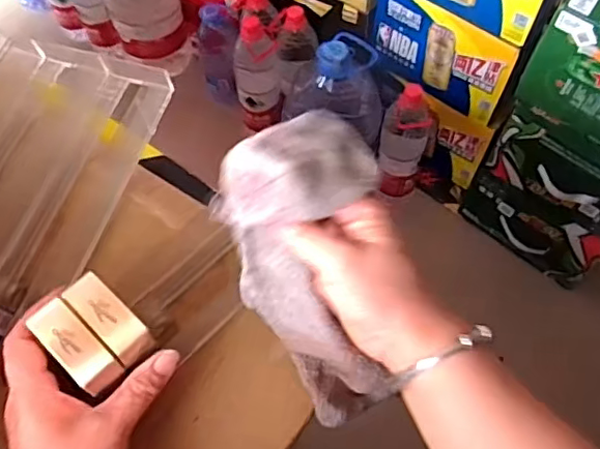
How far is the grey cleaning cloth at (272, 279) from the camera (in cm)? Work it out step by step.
Edge pixels: (278, 123), (359, 411)
Actual size ≈ 20.4 cm
Size in the image = sqrt((359 - 278)^2 + (411 - 123)^2) = 299 px
Focal length ≈ 600 px
Distance = focal length * actual size / size in the image = 600 * 20.4 / 299 = 40.9 cm
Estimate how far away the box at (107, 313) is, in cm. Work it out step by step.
Edge pixels: (76, 281), (144, 356)
Actual size ≈ 6.5 cm
Size in the image = sqrt((144 - 76)^2 + (356 - 281)^2) = 101 px
Distance = focal length * actual size / size in the image = 600 * 6.5 / 101 = 38.6 cm
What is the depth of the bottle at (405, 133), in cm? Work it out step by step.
Edge pixels: (420, 86), (385, 194)
Actual size ≈ 21.4 cm
Size in the image = sqrt((420 - 385)^2 + (194 - 86)^2) = 114 px
Distance = focal length * actual size / size in the image = 600 * 21.4 / 114 = 112.6 cm
